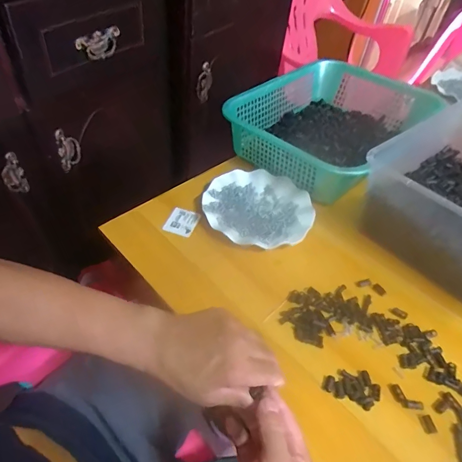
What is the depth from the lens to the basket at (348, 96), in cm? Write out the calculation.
Edge pixels: (222, 109), (446, 103)
True size across the line of sight ≈ 45.5 cm
Size in pixels = sqrt((446 - 222)^2 + (109 - 103)^2) = 224 px
Focal length ≈ 380 px
Distance from the camera = focal length * true size / size in pixels = 380 * 45.5 / 224 = 77.2 cm
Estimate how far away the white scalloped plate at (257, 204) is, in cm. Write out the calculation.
Edge pixels: (202, 210), (315, 210)
True size across the line of sight ≈ 19.5 cm
Size in pixels = 315 - 202 = 113 px
Distance from the camera = focal length * true size / size in pixels = 380 * 19.5 / 113 = 65.6 cm
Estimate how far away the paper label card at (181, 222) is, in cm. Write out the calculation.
Edge pixels: (167, 218), (195, 226)
True size across the line of sight ≈ 5.0 cm
Size in pixels = sqrt((195 - 167)^2 + (226 - 218)^2) = 29 px
Distance from the camera = focal length * true size / size in pixels = 380 * 5.0 / 29 = 65.5 cm
